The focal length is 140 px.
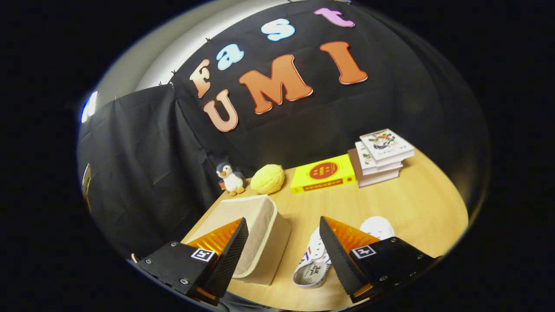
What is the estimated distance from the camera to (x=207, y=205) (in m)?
1.094

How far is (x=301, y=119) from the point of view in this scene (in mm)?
748

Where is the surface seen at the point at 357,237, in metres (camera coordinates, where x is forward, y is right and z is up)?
(0.088, 0.061, -0.071)

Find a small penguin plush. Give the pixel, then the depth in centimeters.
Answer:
[231,178], 77.1 centimeters

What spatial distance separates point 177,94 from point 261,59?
0.888 metres

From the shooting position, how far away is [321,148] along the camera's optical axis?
2.617 ft

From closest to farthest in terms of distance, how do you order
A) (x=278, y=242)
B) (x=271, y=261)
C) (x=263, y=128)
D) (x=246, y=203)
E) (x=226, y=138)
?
(x=271, y=261) → (x=278, y=242) → (x=246, y=203) → (x=263, y=128) → (x=226, y=138)

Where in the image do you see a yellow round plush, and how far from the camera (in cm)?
(268, 179), 60.6 cm

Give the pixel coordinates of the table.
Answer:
(412,203)

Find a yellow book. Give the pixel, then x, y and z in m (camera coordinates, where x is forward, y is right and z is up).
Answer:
[323, 173], at (0.539, 0.162, -0.055)

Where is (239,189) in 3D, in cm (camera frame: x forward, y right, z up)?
(77.4, -24.4, -18.3)

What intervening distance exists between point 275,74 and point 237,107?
34.1 centimetres

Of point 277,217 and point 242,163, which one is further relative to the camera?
point 242,163

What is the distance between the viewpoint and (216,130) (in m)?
0.964

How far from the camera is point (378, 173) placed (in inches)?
15.38

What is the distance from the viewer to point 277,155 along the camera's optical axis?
921 millimetres

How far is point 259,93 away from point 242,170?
677 millimetres

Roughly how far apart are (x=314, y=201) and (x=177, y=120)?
1.286 m

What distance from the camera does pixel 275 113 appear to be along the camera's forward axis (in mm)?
773

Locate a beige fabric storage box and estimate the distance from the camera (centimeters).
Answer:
[260, 230], 27.2 centimeters

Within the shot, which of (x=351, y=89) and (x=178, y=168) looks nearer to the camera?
(x=351, y=89)

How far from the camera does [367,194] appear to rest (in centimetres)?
38.3
